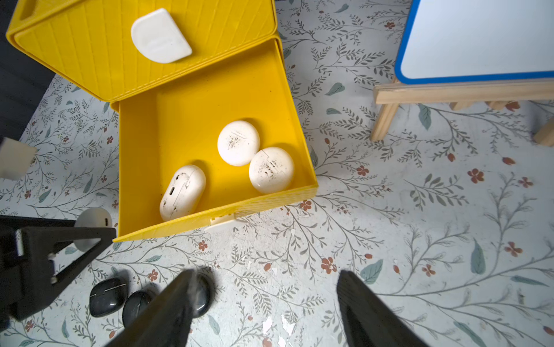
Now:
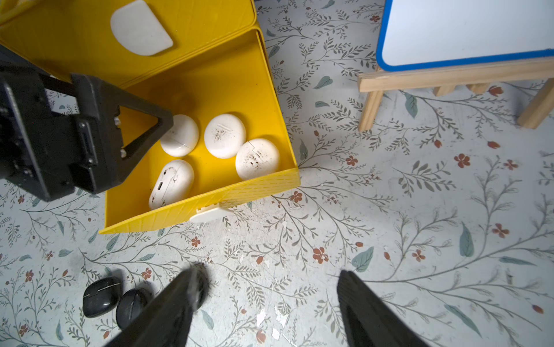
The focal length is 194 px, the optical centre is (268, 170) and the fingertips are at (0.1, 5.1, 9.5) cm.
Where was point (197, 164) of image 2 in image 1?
[209, 169]
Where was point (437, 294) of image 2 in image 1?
[446, 310]
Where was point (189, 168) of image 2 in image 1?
[201, 174]
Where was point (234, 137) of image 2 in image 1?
[248, 145]
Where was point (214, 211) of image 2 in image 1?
[229, 223]
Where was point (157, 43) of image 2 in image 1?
[176, 51]
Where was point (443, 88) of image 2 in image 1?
[461, 103]
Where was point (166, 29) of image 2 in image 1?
[186, 38]
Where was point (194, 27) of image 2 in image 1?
[213, 35]
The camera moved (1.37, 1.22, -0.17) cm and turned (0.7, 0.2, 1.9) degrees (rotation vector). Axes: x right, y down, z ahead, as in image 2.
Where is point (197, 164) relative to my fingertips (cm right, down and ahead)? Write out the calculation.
Same point in image 1: (209, 169)
Lens distortion: small, but non-square pixels can throw off triangulation
Depth ≈ 23.7 cm
Right of the camera = (x - centre x) · depth / focal length = (197 - 268) · 23.7 / 194 = -8.7 cm
Down from the camera = (y - centre y) · depth / focal length = (164 - 170) · 23.7 / 194 = -0.7 cm
From the fingertips = (right, down, depth) - fingertips = (-8.7, -0.7, 23.7) - (0.1, 5.1, 9.5) = (-8.8, -5.8, 14.2) cm
Would the fingertips close on that exact spot? no
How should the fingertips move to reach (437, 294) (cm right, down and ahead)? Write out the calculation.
Same point in image 1: (446, 310)
Lens distortion: small
Corrected for the turn = (446, 310) rotated by (-0.7, -0.2, -1.9) degrees = (451, 307)
Parallax in x = 451 - 437 = 14 px
Pixels from centre = 451 - 268 = 183 px
Depth = (focal length · move right - pixels from centre · move ahead) / parallax = (194 · 1.37 - 183 · (-0.17)) / 14 = (265.78 - (-31.11)) / 14 = 296.89 / 14 = 21.2 cm
Right of the camera ≈ 18.5 cm
Down from the camera ≈ 12.7 cm
From the fingertips = (right, down, depth) - fingertips = (18.5, 12.7, 21.2) - (0.1, 5.1, 9.5) = (18.4, 7.6, 11.7) cm
Would the fingertips close on that exact spot? no
